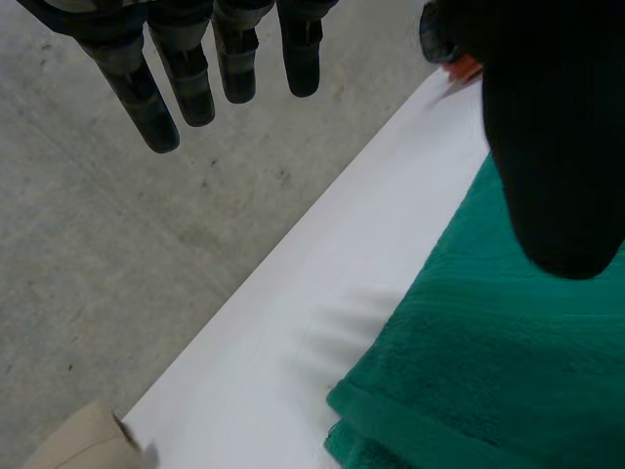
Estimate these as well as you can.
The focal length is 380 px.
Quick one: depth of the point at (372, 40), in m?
Roughly 0.776 meters.
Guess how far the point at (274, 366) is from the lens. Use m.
I'd say 0.322 meters.
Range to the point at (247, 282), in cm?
It's about 60.0 centimeters away.
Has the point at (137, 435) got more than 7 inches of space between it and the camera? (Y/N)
Y
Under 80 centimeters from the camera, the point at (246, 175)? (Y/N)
Y
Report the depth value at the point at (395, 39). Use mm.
Looks like 804 millimeters.
